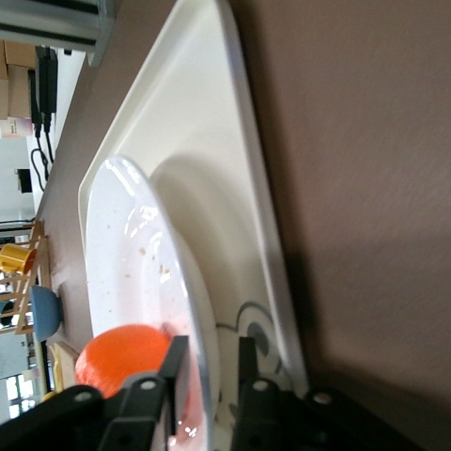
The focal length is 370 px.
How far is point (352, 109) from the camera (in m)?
0.113
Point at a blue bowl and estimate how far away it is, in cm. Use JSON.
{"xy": [46, 307], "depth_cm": 82.1}
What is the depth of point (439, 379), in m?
0.099
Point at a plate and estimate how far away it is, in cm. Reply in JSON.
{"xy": [145, 279], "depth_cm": 26.9}
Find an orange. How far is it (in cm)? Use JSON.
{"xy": [128, 349], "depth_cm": 21.0}
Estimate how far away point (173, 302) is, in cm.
22.8
